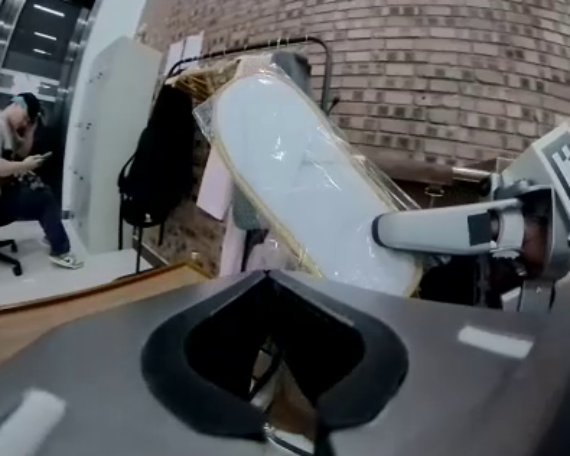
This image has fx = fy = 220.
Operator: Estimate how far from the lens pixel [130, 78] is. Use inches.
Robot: roughly 48 inches
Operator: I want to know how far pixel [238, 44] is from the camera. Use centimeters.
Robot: roughly 101 centimeters
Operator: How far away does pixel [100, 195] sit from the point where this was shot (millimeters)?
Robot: roughly 1408 millimeters
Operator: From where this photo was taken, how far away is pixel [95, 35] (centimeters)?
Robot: roughly 125 centimeters
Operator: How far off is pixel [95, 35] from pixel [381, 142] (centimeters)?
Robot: roughly 305 centimeters
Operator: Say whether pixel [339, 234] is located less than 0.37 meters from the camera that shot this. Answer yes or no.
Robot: yes
